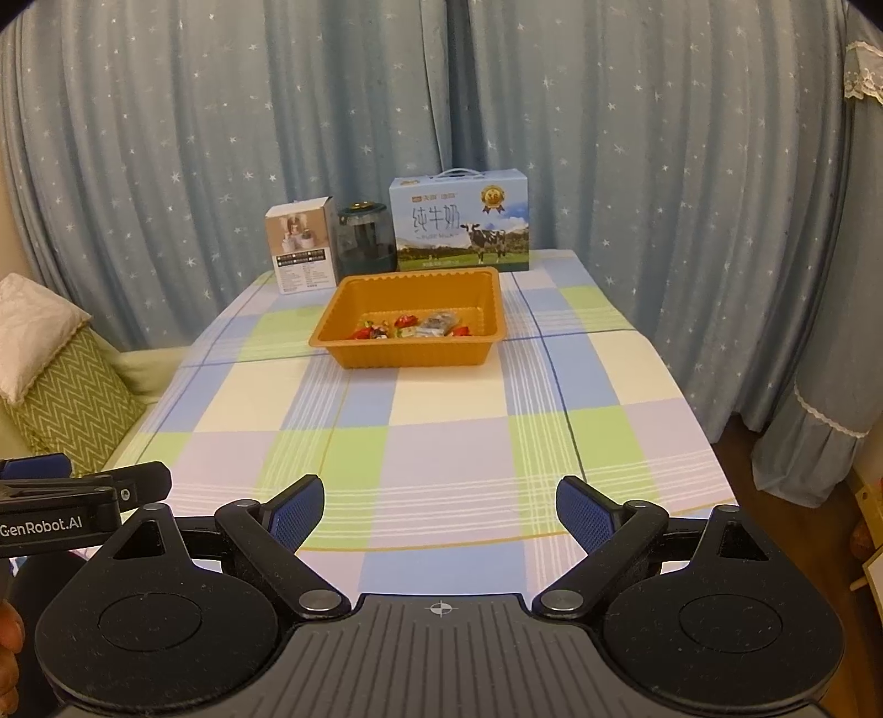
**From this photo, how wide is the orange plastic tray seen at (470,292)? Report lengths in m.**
approximately 0.273 m

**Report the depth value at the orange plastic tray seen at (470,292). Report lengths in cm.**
approximately 69.8 cm

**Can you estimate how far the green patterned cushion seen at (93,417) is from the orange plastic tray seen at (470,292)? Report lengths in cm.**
approximately 112.7 cm

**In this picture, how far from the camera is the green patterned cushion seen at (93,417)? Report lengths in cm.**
approximately 89.5 cm

